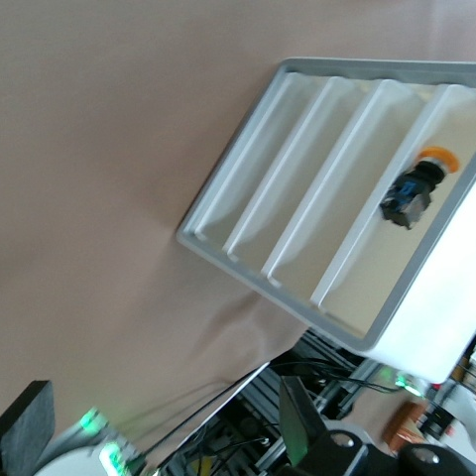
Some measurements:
Q1. What left/right and up/down correction puts the orange-capped button located at 419,186 dead ahead of the jaws?
A1. 225 mm to the right and 97 mm up

Q2. Quick check: fingertips to the orange-capped button located at 419,186, along the approach axis, how far?
A2. 207 mm

